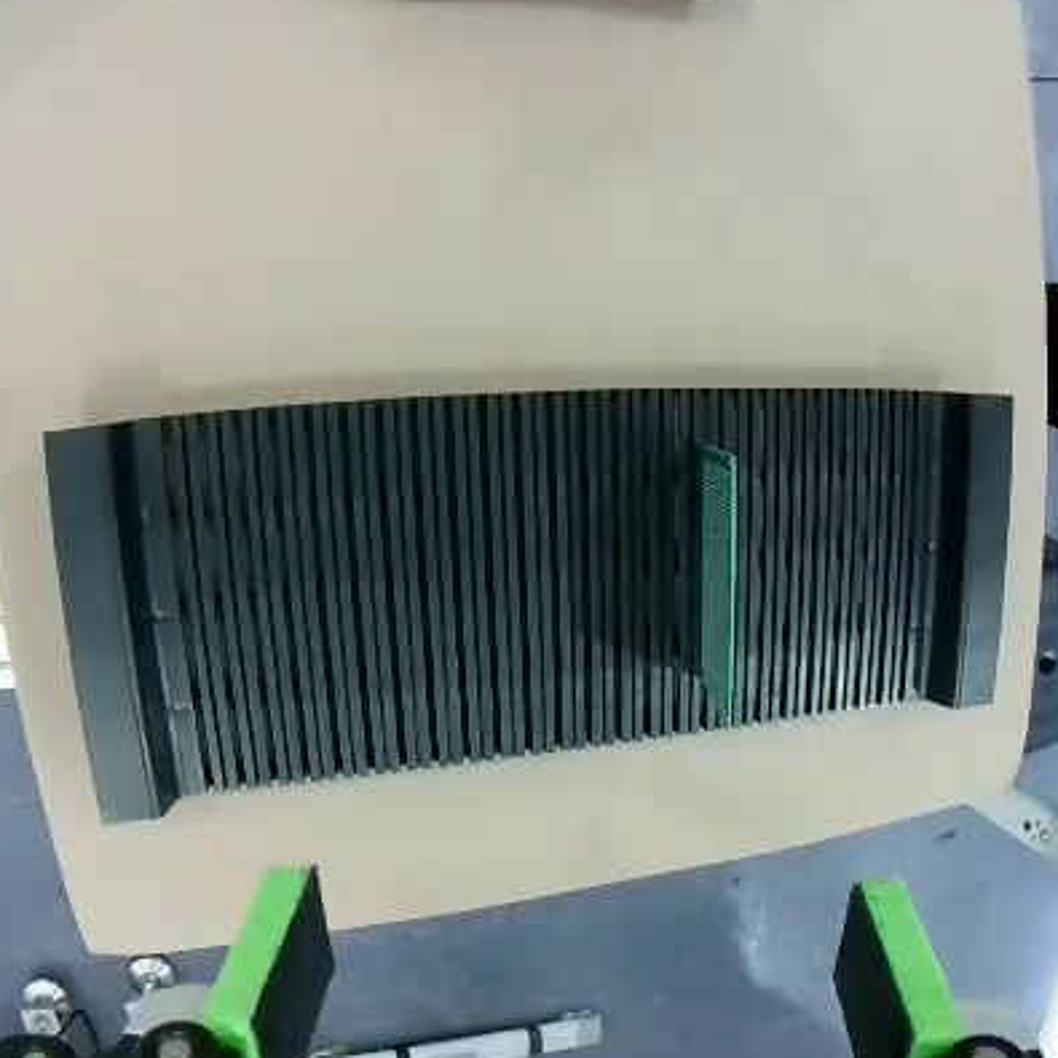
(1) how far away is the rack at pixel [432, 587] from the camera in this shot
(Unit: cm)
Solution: 44.1 cm.
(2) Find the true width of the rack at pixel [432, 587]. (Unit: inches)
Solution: 6.9 in.
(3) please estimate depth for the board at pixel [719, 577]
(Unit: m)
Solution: 0.441 m.
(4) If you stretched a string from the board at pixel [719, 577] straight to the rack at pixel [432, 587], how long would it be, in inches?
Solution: 5.2 in.
